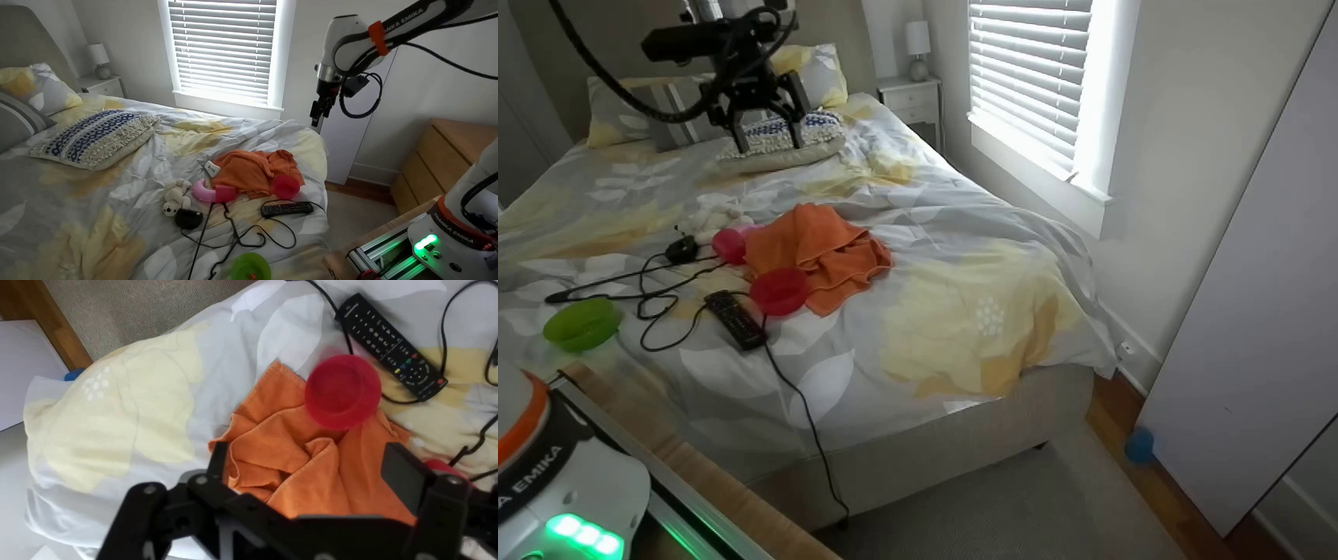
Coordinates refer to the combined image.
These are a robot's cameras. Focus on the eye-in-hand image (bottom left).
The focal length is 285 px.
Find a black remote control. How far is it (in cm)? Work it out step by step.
Pixel: (391, 345)
Edge pixels: (343, 303), (436, 394)
Apparent span = √((436 − 343)² + (394 − 303)²) = 130 px
True span ≈ 21.2 cm
Distance from the camera = focal length × true span / apparent span = 285 × 21.2 / 130 = 46.5 cm
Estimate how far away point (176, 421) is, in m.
0.507
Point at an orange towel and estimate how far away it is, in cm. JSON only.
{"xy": [288, 443], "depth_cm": 49.5}
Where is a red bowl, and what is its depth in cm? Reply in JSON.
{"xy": [342, 392], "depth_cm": 48.6}
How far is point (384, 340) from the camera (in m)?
0.442
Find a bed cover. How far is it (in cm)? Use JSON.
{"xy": [155, 407], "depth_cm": 50.2}
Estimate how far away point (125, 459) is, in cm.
52.7
